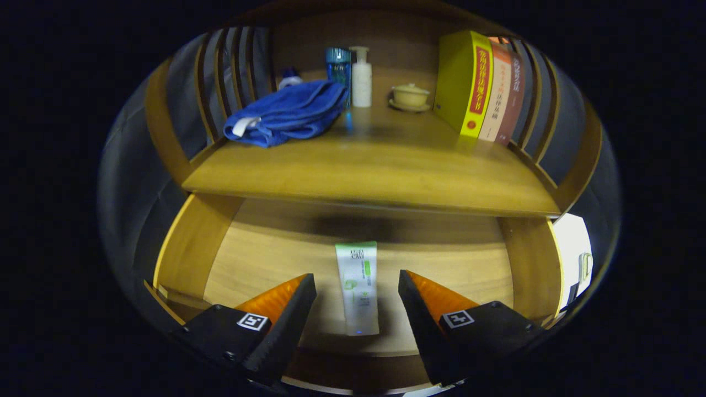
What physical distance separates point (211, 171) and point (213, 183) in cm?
4.2

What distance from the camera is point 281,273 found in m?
0.225

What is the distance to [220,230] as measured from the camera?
25.3 centimetres

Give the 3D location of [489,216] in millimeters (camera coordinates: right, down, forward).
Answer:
(254, 24, 281)

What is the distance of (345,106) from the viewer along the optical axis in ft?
1.106

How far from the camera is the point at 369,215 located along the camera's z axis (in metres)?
0.295

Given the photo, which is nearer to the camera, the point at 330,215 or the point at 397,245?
the point at 397,245

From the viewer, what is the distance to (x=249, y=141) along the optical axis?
23.0 cm

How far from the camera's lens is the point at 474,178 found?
16.7 centimetres

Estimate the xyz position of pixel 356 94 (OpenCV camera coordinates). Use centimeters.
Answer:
(-0.3, -28.7, 33.3)

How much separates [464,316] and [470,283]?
188mm

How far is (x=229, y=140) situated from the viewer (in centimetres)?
26.3

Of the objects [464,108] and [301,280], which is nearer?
[301,280]

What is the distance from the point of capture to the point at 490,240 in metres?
0.247

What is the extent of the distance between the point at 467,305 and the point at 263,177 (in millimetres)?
217

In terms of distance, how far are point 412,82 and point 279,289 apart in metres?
0.505

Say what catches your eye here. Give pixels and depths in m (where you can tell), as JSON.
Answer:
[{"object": "white-and-green tube", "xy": [357, 286]}, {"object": "open drawer", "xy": [265, 259], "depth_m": 0.239}]

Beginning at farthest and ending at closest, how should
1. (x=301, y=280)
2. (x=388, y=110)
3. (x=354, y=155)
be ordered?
(x=388, y=110), (x=354, y=155), (x=301, y=280)
